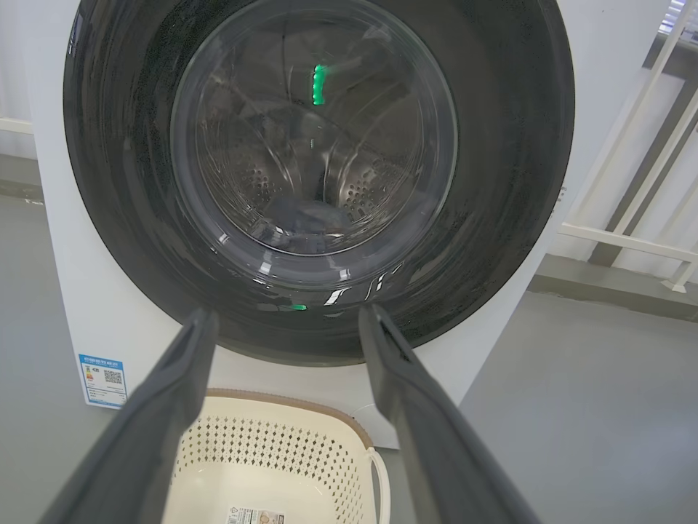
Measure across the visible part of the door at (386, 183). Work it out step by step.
Actual span ≈ 44.6 cm
Opposite edges: (76, 183), (561, 183)
Apparent span = 561 − 76 = 485 px
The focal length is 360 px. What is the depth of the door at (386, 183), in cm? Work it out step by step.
Depth = focal length × actual span / apparent span = 360 × 44.6 / 485 = 33.1 cm
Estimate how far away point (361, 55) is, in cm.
31.5
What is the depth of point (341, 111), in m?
0.349
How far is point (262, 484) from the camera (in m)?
0.512
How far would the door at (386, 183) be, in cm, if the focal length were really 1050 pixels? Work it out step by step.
Depth = focal length × actual span / apparent span = 1050 × 44.6 / 485 = 96.6 cm
